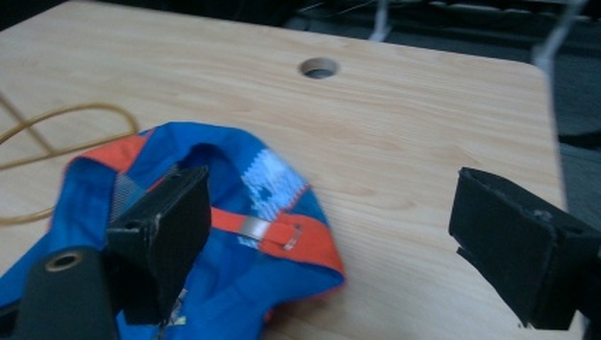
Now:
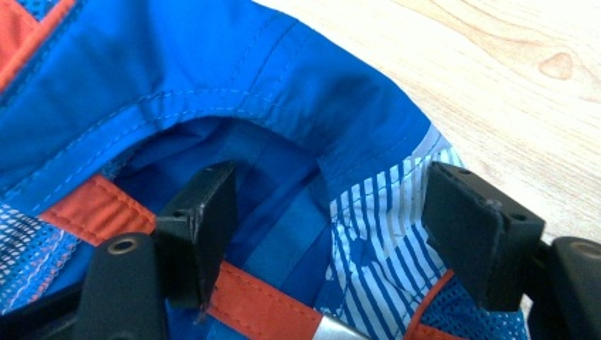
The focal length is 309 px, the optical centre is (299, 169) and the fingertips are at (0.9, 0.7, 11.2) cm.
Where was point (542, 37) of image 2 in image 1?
[334, 125]
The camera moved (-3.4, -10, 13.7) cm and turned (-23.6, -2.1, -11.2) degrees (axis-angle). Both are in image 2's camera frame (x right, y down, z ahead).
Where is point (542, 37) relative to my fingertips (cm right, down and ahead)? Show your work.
Same point in image 1: (334, 125)
Lens distortion: small
Without the rotation = (334, 125) rotated by (23.6, 2.1, 11.2) degrees = (375, -11)
Shift in x = 375 − 542 = -167 px
Pixels from centre = 375 − 299 = 76 px
Depth = (focal length × move right − pixels from centre × move ahead) ÷ shift = (309 × (-3.4) − 76 × 13.7) ÷ (-167) = (-1050.6 − 1041.2) ÷ (-167) = -2091.8 ÷ (-167) = 12.5 cm
Right of the camera = (x − centre x) × depth ÷ focal length = (542 − 299) × 12.5 ÷ 309 = 9.8 cm
Down from the camera = (y − centre y) × depth ÷ focal length = (37 − 169) × 12.5 ÷ 309 = -5.3 cm
Offset = (right, down, depth) − fingertips = (9.8, -5.3, 12.5) − (0.9, 0.7, 11.2) = (8.9, -6.0, 1.3) cm
Would the fingertips close on that exact spot? no
